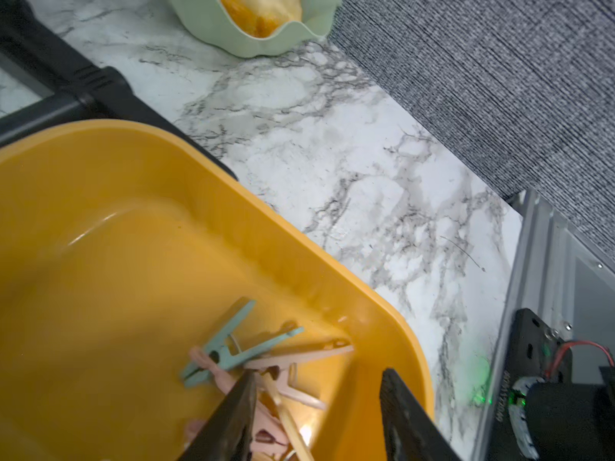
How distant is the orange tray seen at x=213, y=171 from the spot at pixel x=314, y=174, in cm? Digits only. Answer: 12.4
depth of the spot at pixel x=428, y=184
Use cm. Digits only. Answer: 30.4
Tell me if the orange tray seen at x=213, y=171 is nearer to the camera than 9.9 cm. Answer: no
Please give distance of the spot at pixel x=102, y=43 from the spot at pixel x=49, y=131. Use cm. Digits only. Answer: 15.7
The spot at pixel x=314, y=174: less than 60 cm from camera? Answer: yes
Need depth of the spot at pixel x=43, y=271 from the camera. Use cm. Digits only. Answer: 15.1
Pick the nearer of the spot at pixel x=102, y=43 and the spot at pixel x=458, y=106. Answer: spot at pixel x=102, y=43
